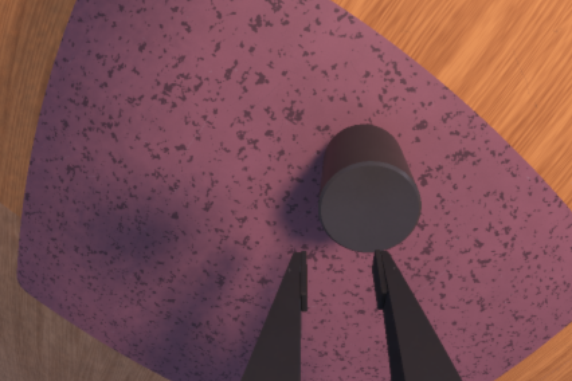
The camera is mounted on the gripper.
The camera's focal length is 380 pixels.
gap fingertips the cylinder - 3.5 centimeters.
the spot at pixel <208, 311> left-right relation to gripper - Left.
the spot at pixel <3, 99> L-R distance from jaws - 23.5 centimeters left.
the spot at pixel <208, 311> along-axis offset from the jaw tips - 6.9 centimeters.
